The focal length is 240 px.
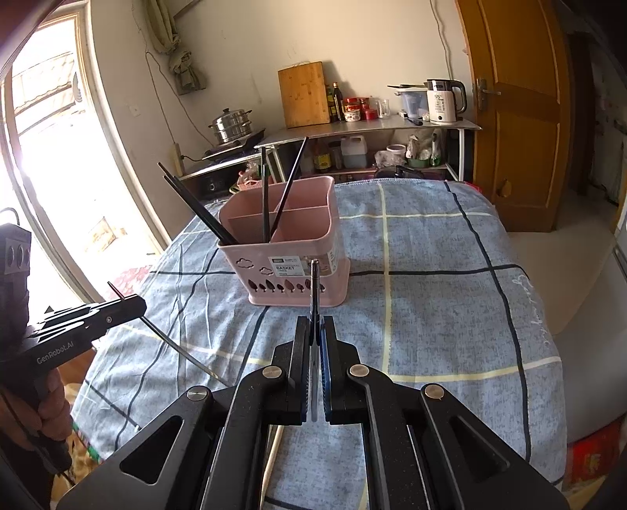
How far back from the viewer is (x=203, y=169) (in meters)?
1.32

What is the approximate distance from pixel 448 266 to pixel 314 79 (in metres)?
1.47

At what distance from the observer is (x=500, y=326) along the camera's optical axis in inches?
8.51

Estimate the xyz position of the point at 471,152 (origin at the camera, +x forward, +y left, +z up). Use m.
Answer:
(1.032, -0.895, 0.626)

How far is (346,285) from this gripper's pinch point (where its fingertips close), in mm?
206

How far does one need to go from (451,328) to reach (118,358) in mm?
533

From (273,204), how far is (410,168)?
129.1 centimetres

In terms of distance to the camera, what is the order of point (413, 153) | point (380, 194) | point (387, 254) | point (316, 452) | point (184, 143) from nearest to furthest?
point (316, 452)
point (387, 254)
point (380, 194)
point (413, 153)
point (184, 143)

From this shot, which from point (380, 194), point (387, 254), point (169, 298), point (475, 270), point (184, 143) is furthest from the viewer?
point (184, 143)

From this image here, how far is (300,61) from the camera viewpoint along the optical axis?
1163 millimetres

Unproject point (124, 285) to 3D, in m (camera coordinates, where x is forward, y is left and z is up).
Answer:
(1.843, 1.846, -0.214)

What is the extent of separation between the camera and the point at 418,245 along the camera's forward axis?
35.5 centimetres

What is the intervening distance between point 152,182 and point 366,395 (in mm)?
1635

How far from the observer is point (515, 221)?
117.5cm

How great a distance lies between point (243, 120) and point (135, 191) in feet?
2.69

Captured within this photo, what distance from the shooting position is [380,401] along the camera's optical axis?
62mm

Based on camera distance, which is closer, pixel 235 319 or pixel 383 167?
pixel 235 319

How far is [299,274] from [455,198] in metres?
0.38

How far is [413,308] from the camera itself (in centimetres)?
27.6

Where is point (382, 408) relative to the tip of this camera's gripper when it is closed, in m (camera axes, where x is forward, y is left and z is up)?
(-0.070, -0.019, -0.005)

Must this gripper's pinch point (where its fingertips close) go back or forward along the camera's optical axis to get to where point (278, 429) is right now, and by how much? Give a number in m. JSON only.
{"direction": "forward", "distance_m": 0.075}

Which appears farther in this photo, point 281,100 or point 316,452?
point 281,100

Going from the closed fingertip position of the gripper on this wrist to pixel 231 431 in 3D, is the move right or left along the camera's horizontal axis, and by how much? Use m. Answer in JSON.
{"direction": "left", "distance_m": 0.023}

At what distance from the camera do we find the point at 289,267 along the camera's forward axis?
0.941ft

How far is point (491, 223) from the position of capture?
1.167ft

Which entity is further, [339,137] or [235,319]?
[339,137]

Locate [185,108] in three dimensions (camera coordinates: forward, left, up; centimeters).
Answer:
(132.7, 92.8, 114.2)
